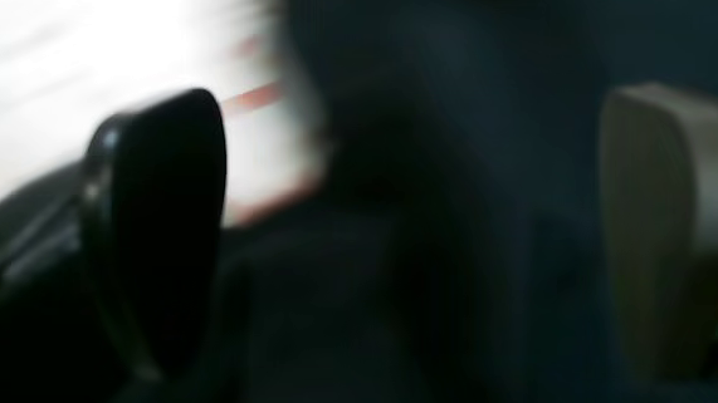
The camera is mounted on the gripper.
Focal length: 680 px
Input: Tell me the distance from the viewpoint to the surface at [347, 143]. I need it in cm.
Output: 19.0 centimetres
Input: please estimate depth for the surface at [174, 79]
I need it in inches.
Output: 8.5 inches
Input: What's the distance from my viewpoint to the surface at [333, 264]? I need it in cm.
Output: 18.8 centimetres
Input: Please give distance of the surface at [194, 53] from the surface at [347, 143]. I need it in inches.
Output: 2.5 inches
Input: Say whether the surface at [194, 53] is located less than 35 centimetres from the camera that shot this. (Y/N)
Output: Y
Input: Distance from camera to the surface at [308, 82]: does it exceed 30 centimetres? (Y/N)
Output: N
